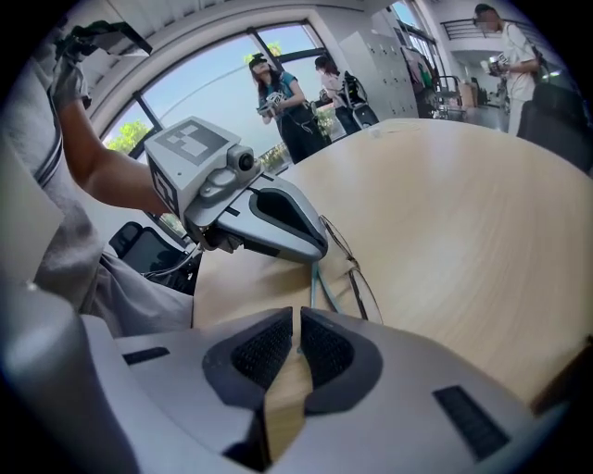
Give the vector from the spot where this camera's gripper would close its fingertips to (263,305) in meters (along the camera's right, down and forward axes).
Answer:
(-0.038, 0.035, 0.068)

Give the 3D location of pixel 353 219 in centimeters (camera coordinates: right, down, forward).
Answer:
(8.2, -2.8, 19.5)

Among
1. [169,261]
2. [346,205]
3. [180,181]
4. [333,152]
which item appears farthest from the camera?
[169,261]

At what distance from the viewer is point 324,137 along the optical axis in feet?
4.091

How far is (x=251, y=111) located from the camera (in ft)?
4.620

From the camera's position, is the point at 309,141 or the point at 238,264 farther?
the point at 309,141

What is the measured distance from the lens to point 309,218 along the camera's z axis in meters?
0.147

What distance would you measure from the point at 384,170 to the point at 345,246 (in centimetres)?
19.8

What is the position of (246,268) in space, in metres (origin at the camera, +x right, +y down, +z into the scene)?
(-0.090, 0.052, 0.240)

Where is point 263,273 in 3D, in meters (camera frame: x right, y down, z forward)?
(-0.052, 0.054, 0.212)

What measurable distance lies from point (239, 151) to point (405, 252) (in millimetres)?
199

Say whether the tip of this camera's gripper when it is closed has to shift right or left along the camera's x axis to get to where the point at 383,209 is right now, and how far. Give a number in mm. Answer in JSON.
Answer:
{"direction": "right", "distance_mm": 131}

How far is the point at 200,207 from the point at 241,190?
0.143 feet

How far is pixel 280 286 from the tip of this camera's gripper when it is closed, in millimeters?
78

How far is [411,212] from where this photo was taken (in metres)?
0.155

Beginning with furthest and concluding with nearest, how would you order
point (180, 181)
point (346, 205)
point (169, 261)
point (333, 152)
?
point (169, 261), point (333, 152), point (346, 205), point (180, 181)

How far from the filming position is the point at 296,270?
7.33 inches

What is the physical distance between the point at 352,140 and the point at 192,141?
540 millimetres

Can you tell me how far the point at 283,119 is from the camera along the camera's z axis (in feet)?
3.352

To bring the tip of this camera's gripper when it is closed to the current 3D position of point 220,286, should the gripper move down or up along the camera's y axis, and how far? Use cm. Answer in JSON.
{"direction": "down", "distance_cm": 4.0}

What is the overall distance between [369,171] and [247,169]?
0.816 feet

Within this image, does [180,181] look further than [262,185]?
No

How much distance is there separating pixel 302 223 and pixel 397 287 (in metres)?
0.114

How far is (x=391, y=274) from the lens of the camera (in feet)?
0.398

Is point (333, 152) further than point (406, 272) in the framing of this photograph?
Yes

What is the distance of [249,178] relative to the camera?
141 millimetres

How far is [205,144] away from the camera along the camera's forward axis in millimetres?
106
